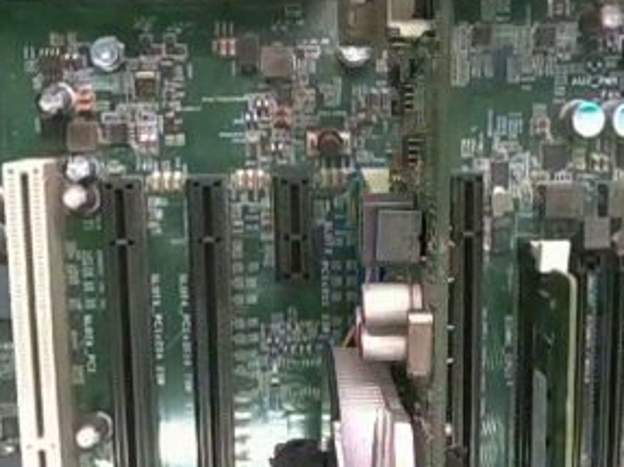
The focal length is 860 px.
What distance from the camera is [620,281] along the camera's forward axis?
210mm

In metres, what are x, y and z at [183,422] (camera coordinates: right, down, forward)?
(-0.032, 0.047, 0.215)

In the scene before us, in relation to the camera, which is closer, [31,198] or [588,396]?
[31,198]

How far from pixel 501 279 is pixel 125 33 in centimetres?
10.9

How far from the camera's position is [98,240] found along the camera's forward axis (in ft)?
0.679

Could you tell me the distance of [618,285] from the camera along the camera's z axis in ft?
0.691

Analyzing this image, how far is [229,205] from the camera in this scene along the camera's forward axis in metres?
0.209

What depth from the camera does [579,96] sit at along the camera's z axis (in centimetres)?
20.8

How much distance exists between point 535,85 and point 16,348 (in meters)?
0.138

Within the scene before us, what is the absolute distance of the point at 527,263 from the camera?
206 millimetres

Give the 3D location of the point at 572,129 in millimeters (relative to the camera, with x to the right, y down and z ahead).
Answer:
(61, -25, 201)

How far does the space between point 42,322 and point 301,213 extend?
0.065 metres

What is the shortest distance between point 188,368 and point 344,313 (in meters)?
0.041

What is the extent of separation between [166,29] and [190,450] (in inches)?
4.09

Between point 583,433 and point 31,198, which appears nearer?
point 31,198

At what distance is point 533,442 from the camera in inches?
8.56

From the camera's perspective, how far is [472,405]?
0.701ft

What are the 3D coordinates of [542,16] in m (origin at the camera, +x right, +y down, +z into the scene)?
(0.056, -0.052, 0.205)

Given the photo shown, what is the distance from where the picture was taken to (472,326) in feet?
0.694
